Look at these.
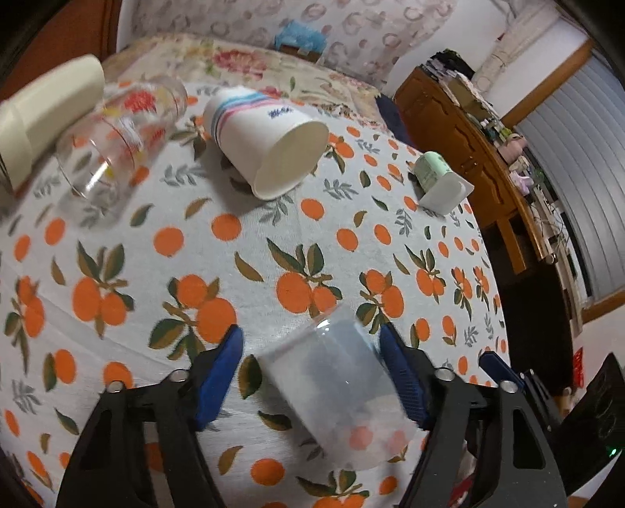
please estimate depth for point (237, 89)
about 148 mm
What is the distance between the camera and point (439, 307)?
about 218 mm
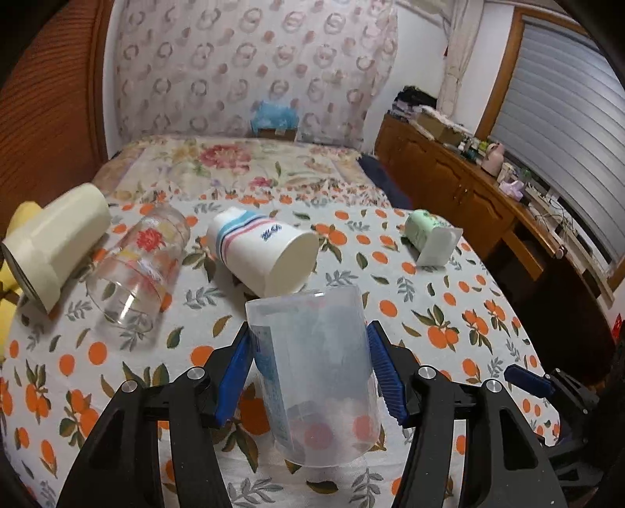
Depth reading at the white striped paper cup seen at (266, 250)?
about 171 mm
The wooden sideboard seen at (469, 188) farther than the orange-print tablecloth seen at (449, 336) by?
about 947 mm
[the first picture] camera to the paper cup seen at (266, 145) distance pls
about 126 mm
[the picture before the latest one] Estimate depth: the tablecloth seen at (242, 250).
about 156 mm
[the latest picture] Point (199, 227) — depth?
about 260 mm
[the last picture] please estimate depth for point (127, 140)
about 1406 mm
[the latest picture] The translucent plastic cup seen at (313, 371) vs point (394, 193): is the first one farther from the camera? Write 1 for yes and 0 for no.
0
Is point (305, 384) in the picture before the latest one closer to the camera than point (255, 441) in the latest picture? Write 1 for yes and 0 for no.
1
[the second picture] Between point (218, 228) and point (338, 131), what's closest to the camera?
point (218, 228)
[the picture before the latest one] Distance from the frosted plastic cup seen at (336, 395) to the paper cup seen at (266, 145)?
about 137 mm
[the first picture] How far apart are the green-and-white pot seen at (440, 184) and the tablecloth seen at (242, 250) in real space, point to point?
about 229 mm
